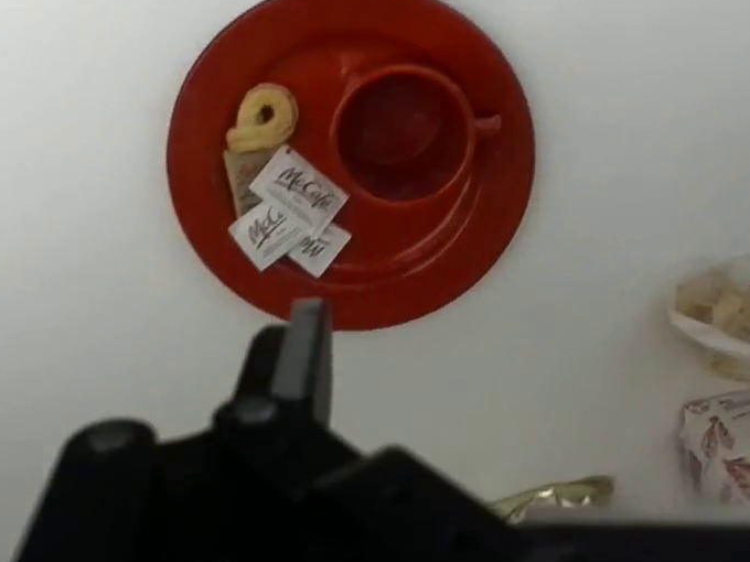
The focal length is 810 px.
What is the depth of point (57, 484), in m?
0.097
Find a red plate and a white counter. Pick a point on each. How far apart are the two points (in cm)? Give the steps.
Red plate: at (485, 233), depth ≈ 60.0 cm
White counter: at (0, 177), depth ≈ 57.2 cm
Gap across the image ≈ 34.8 cm
Depth gap = 60.0 - 57.2 = 2.8 cm
Total distance = √(gap across the image² + depth gap²) = √(34.8² + 2.8²) = 34.9 cm
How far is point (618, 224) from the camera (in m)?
0.629
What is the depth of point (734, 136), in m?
0.611
